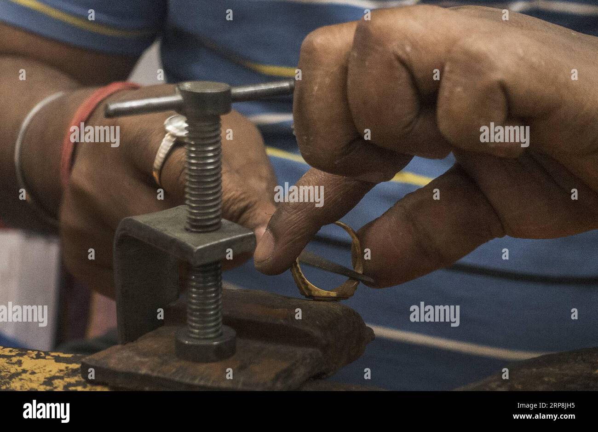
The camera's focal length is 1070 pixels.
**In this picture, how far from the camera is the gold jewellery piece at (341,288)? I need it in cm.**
about 31.0 centimetres

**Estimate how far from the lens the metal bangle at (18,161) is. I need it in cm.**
about 41.1 centimetres

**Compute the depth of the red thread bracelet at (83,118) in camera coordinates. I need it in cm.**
about 38.8 centimetres

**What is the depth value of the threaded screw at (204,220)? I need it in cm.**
about 27.4 centimetres

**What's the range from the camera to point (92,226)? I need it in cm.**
about 39.6 centimetres

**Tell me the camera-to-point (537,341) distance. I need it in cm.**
about 37.6 centimetres

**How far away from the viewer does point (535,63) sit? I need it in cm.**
about 26.7 centimetres

